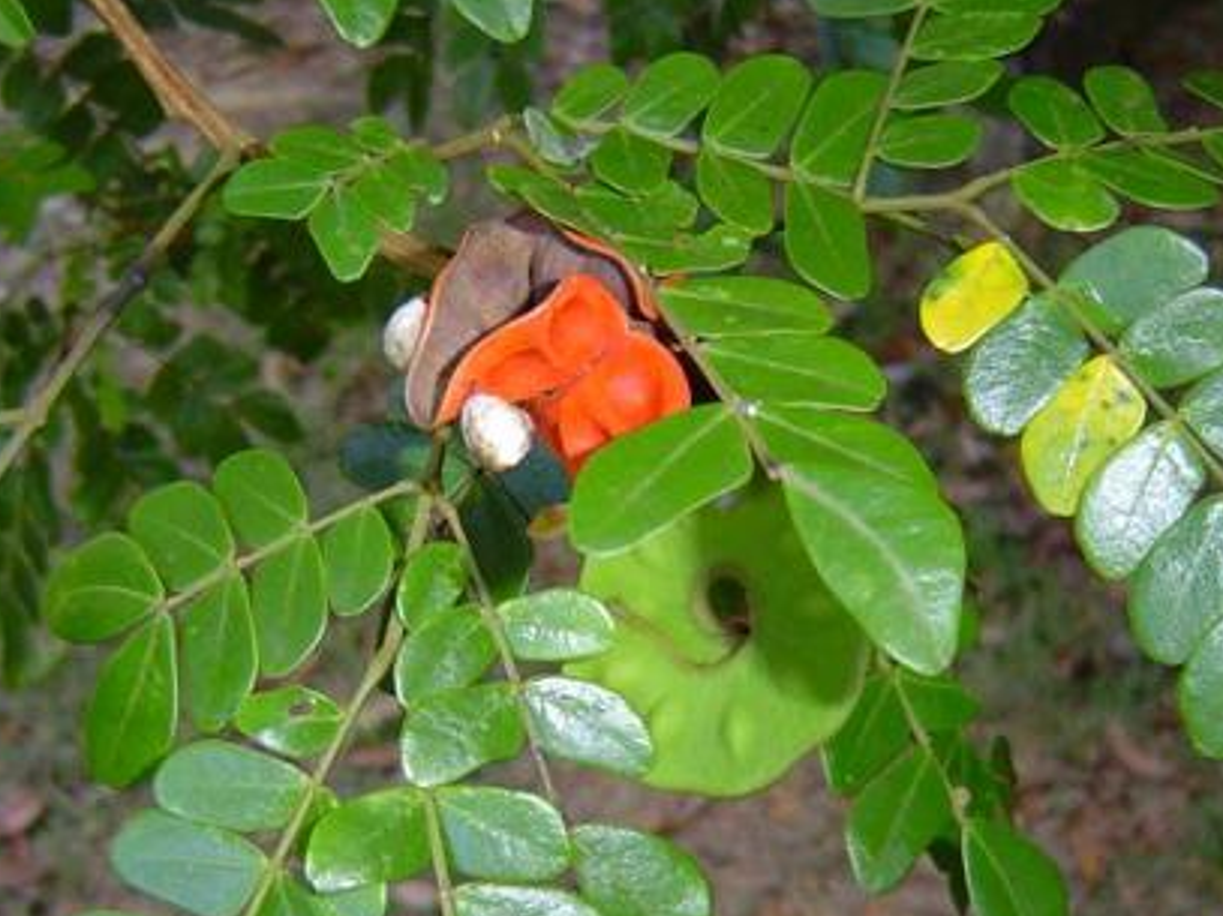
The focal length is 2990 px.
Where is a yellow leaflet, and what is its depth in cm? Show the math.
Location: (1080, 433)
Endpoints: (1038, 500), (1119, 367)
Apparent span = sqrt((1119 - 1038)^2 + (500 - 367)^2) = 156 px
Physical span ≈ 2.6 cm
Depth = focal length * physical span / apparent span = 2990 * 2.6 / 156 = 49.8 cm
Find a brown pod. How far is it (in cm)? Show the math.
Location: (503, 295)
Endpoints: (404, 379), (593, 241)
Apparent span = sqrt((593 - 404)^2 + (379 - 241)^2) = 234 px
Physical span ≈ 4.0 cm
Depth = focal length * physical span / apparent span = 2990 * 4.0 / 234 = 51.1 cm
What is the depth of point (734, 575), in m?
0.526
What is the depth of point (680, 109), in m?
0.548
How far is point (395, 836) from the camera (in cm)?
50.6
